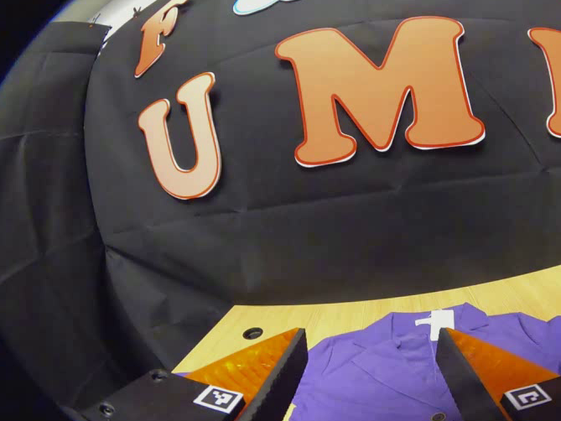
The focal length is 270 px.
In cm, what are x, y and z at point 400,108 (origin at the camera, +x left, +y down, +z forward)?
(-21.0, -22.2, 43.2)

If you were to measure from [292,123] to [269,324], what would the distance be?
603 millimetres

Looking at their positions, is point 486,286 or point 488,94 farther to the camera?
point 486,286

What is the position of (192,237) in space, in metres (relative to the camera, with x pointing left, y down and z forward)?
(0.268, 0.087, 0.769)

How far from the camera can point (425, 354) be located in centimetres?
38.1

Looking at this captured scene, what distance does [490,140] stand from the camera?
0.386 metres

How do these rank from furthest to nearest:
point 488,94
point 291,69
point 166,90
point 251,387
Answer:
point 166,90 → point 291,69 → point 488,94 → point 251,387

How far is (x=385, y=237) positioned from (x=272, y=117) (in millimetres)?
390

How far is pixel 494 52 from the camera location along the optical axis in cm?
31.5

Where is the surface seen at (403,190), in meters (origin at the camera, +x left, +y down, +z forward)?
(-0.248, -0.048, 0.501)

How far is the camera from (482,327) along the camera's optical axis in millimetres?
374

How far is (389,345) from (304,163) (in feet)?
1.523

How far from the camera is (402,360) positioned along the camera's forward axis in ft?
1.280

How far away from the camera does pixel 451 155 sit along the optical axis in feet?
1.405

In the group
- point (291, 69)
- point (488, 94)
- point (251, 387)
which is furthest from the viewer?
point (291, 69)

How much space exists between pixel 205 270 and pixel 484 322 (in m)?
0.779

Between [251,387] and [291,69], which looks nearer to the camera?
[251,387]

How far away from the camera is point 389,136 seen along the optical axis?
459 millimetres

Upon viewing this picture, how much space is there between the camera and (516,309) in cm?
38.4

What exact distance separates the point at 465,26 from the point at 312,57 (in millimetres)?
329

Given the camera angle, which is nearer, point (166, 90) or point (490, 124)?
point (490, 124)

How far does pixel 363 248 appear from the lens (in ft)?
1.948

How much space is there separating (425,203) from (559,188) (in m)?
0.341
